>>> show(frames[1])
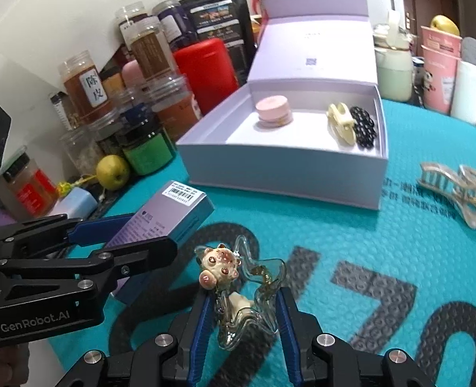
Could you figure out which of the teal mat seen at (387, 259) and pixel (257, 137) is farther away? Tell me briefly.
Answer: Probably pixel (257, 137).
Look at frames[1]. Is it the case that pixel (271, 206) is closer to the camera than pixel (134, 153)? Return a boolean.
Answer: True
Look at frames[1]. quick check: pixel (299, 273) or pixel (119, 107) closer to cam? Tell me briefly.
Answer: Pixel (299, 273), it seems.
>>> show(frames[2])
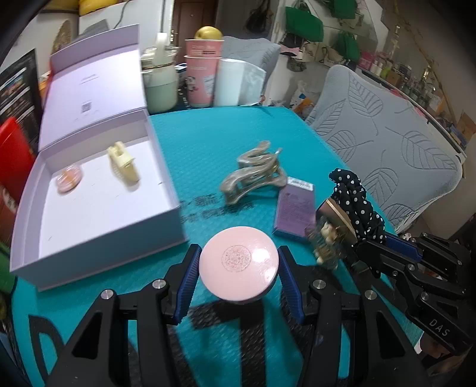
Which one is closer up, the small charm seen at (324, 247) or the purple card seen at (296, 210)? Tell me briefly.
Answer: The small charm, it seems.
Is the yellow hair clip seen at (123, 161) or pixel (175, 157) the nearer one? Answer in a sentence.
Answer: The yellow hair clip seen at (123, 161) is in front.
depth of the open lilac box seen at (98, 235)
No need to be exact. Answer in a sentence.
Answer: I'd estimate 11 cm.
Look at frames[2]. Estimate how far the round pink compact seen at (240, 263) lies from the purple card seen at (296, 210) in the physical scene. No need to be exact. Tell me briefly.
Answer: Approximately 13 cm.
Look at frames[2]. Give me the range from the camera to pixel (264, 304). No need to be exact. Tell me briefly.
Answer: Around 15 cm.
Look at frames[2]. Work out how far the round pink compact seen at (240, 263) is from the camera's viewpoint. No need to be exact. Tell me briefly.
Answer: 10 cm, roughly.
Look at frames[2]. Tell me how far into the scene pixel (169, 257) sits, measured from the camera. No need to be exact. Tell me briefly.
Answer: Looks like 17 cm.
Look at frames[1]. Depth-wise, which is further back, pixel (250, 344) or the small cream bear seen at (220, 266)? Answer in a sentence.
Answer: It would be pixel (250, 344).
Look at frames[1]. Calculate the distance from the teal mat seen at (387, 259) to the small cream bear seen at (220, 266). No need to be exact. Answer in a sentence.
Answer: The distance is about 14 cm.
